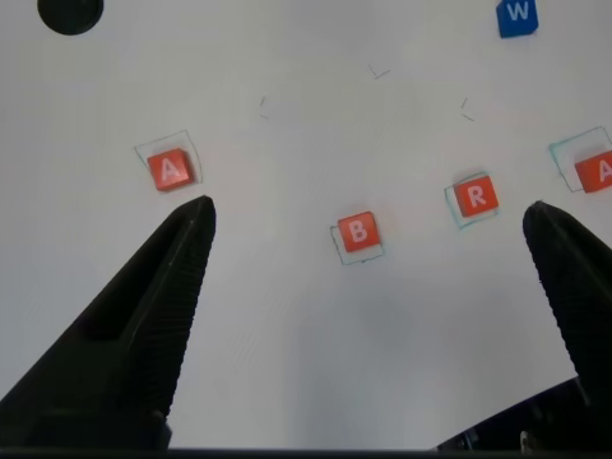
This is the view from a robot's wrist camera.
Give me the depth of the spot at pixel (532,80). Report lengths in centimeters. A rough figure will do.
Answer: Roughly 37cm.
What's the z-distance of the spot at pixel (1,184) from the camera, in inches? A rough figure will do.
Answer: Roughly 15in.
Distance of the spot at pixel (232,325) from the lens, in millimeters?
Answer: Roughly 370mm.
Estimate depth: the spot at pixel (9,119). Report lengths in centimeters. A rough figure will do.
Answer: Roughly 38cm.
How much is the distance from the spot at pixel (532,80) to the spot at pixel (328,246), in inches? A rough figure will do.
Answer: Roughly 10in.
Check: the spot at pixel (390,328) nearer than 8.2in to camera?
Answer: No.
